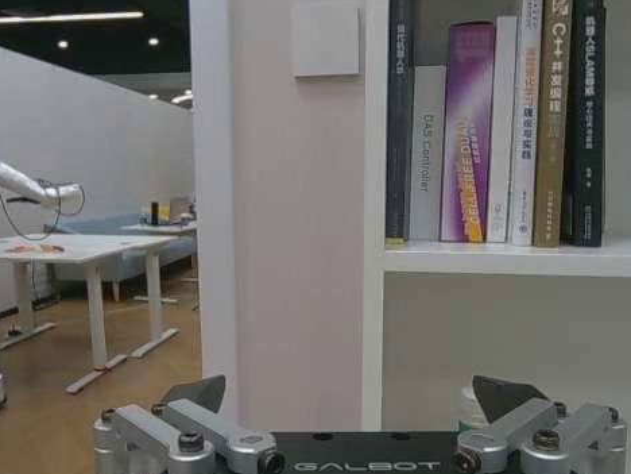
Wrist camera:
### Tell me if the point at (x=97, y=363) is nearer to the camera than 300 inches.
yes

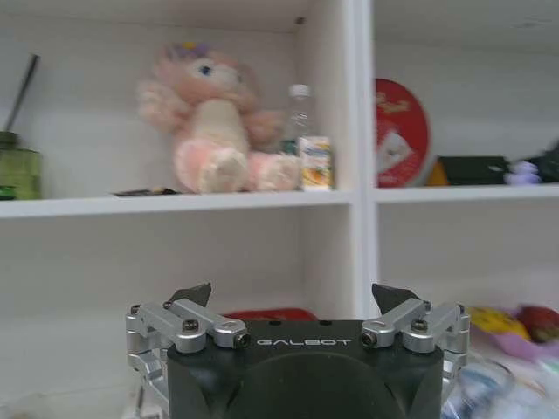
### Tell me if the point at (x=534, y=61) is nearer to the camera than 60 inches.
yes

